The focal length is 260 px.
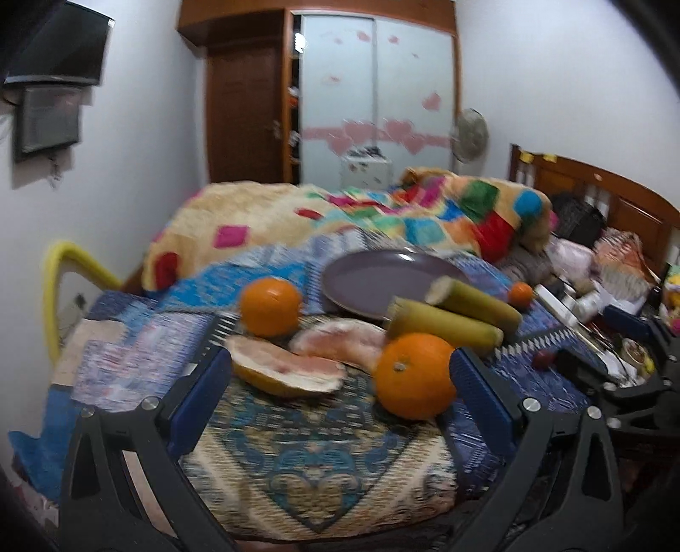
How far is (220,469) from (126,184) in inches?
68.86

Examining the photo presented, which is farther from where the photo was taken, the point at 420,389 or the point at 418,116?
the point at 418,116

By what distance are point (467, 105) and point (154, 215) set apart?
2.716 meters

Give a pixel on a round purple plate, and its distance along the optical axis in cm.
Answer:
(382,280), 34.4 cm

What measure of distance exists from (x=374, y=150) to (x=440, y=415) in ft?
6.447

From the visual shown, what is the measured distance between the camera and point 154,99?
1241 millimetres

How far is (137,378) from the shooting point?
0.179 m

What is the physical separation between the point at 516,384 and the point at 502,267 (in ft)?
1.963

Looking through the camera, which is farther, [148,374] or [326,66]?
[326,66]

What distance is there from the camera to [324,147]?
1.966 metres

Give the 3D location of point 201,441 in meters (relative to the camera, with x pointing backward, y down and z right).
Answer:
(-0.137, 0.119, -0.098)

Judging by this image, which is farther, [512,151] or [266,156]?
[266,156]

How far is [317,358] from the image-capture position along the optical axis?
0.710 ft

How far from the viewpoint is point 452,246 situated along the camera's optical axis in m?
0.634

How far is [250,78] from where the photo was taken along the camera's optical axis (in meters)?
2.010

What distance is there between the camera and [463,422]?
151mm

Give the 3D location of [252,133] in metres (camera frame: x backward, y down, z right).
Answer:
(-2.306, -1.450, -0.910)

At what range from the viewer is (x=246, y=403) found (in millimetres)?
177
